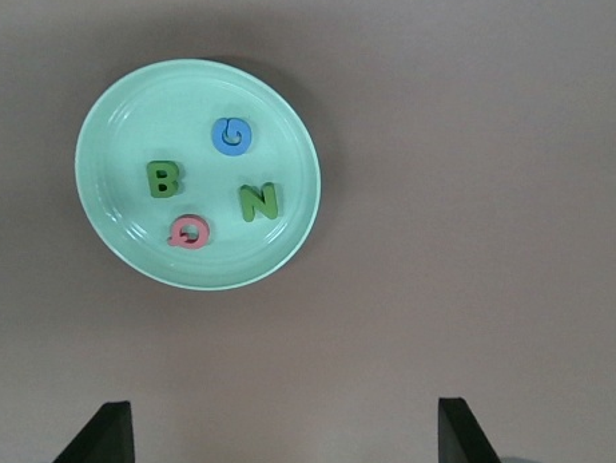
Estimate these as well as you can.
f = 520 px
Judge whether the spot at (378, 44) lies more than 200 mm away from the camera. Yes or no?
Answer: Yes.
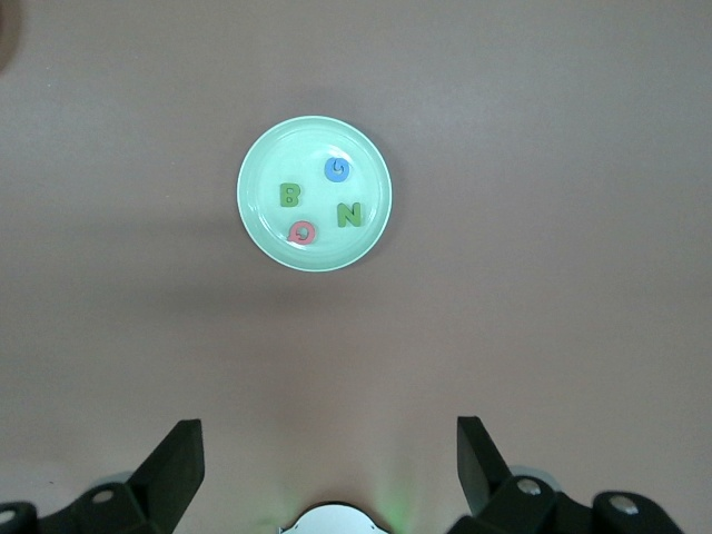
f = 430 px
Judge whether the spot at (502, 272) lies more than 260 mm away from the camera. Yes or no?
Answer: Yes.
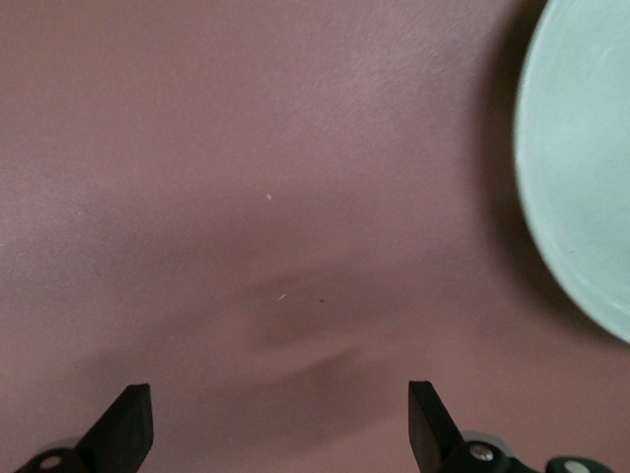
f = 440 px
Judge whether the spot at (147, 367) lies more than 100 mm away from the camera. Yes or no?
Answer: Yes.
